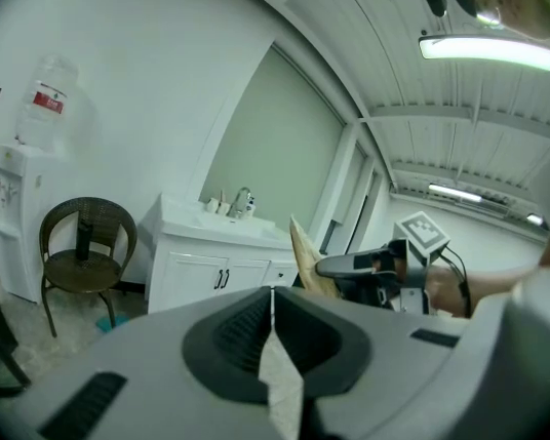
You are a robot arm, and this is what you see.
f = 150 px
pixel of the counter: (194, 224)
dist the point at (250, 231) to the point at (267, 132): 0.94 m
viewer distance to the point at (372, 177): 3.35 m
